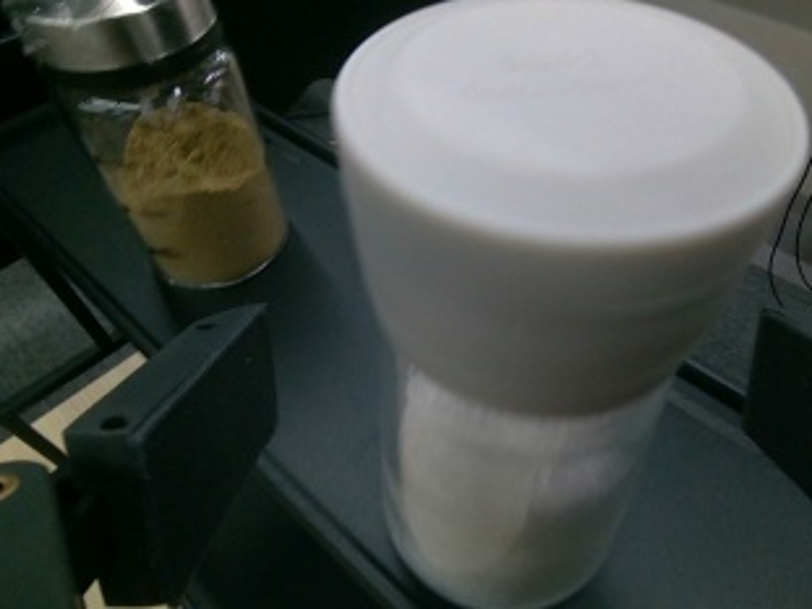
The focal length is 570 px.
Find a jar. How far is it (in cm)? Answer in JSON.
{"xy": [126, 45], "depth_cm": 21.3}
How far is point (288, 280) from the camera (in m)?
0.283
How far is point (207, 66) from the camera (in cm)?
23.7
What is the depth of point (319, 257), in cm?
29.5
